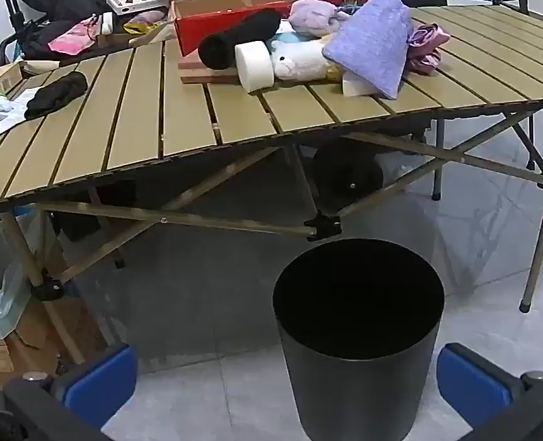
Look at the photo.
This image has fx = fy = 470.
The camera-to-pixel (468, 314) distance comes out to 850 millimetres.
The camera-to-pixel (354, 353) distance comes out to 774 millimetres.
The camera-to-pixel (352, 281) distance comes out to 686 millimetres.
